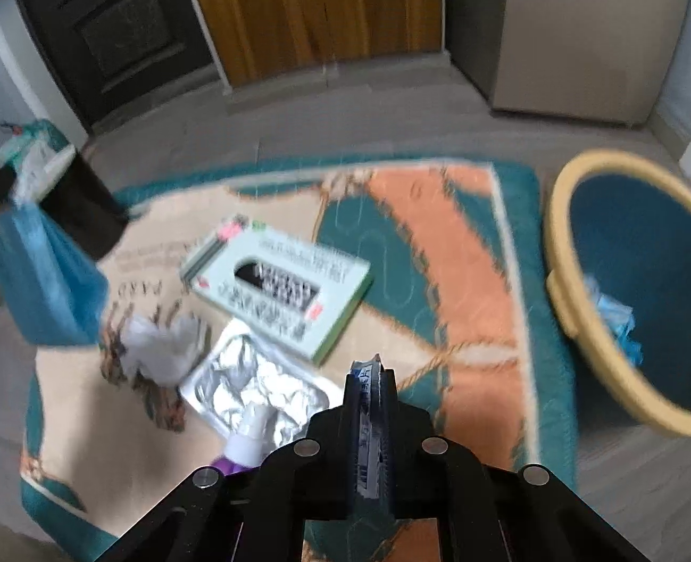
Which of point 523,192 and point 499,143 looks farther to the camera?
point 499,143

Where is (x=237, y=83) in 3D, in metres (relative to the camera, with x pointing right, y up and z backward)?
(-0.309, 0.552, -0.763)

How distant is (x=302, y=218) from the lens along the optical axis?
263 mm

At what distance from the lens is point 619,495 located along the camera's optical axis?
26.0 centimetres

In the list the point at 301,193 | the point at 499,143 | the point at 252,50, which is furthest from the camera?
the point at 252,50

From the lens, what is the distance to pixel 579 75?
50.6cm

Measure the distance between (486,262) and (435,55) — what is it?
83.0cm

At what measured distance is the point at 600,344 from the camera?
14.1 centimetres

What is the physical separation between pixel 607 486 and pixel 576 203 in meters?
0.388

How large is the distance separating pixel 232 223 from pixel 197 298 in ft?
0.215

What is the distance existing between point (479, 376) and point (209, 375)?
6.80 inches

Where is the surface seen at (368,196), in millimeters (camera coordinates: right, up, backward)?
(18, 69, -260)

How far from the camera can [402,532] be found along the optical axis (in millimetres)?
138

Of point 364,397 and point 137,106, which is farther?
point 137,106

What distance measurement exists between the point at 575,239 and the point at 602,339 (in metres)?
0.201

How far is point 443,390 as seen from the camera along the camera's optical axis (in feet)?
0.583

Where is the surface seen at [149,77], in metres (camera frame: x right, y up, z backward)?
(-0.890, 0.918, -1.063)

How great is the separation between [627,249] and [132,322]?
0.522 meters

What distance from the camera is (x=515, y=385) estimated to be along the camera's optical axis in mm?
168

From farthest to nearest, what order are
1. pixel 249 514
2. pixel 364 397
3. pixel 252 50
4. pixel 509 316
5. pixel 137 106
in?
pixel 137 106
pixel 252 50
pixel 509 316
pixel 364 397
pixel 249 514

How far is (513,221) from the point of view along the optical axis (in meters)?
0.221

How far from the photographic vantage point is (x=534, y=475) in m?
0.057

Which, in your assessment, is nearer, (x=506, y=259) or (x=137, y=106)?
(x=506, y=259)
